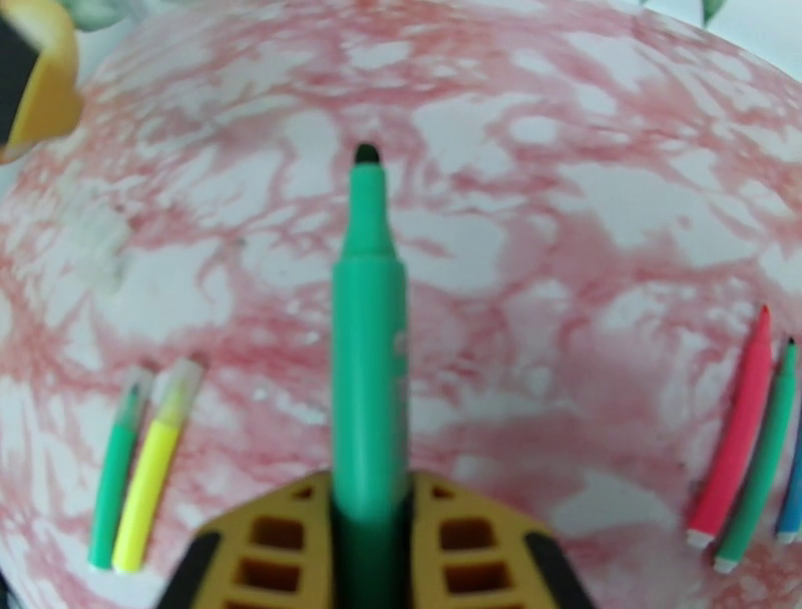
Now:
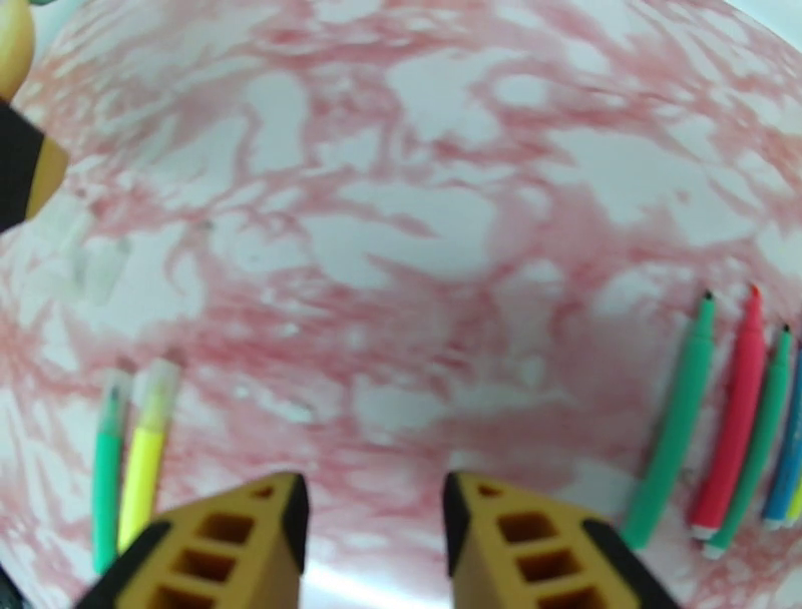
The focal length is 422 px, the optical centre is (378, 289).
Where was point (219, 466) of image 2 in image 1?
[230, 464]
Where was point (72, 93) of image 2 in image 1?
[115, 118]
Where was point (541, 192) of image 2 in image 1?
[550, 219]
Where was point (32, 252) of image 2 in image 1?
[66, 259]
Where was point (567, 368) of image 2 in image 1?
[574, 378]
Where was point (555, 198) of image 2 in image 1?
[563, 224]
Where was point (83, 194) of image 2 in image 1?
[122, 209]
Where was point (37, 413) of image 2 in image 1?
[53, 407]
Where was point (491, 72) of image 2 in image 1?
[507, 114]
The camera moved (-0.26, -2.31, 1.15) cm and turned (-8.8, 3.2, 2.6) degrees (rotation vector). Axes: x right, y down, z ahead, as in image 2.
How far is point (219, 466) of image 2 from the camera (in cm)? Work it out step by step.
Same point in image 1: (230, 464)
Lens distortion: too large to triangulate
Depth: about 17.0 cm
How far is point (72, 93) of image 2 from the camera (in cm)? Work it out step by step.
Same point in image 1: (115, 118)
Lens distortion: too large to triangulate
Depth: about 28.4 cm
